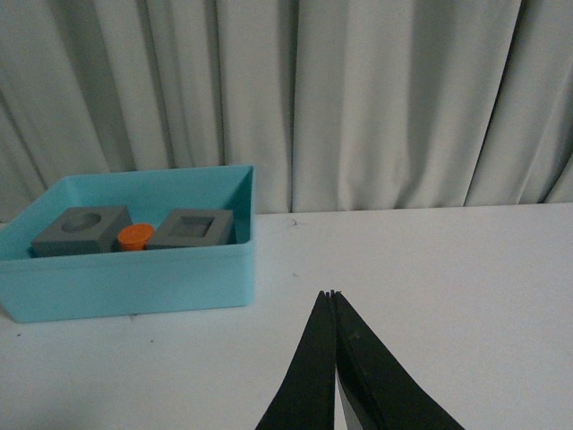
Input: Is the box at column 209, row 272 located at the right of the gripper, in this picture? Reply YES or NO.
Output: NO
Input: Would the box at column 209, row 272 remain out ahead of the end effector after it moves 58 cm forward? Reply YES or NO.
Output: NO
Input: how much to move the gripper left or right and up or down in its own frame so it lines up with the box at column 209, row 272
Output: left by 9.9 cm and down by 19.2 cm
